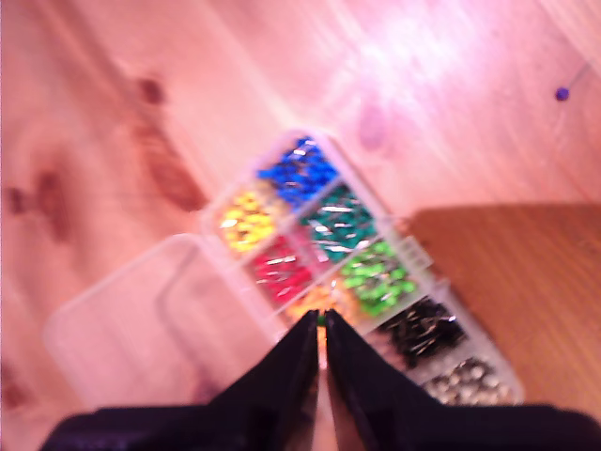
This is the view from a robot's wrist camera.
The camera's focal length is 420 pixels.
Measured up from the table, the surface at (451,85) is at 0.0 centimeters.
